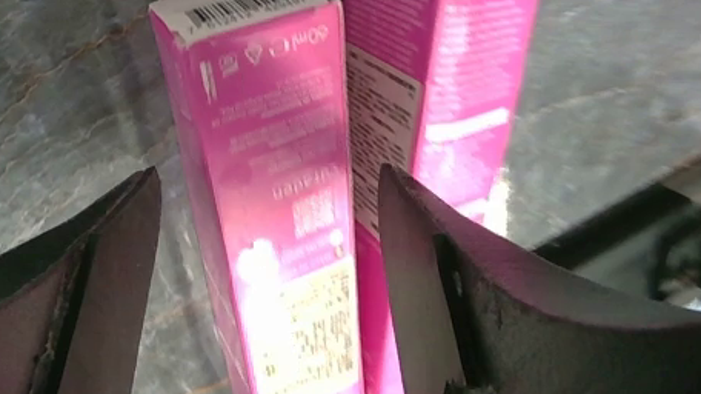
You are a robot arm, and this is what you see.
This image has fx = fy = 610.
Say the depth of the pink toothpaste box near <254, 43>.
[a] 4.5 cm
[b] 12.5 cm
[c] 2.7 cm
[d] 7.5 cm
b
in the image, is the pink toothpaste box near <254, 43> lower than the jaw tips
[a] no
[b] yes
a
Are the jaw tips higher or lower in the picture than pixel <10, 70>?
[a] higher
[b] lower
b
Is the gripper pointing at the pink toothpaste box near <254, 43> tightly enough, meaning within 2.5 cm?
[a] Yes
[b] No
b
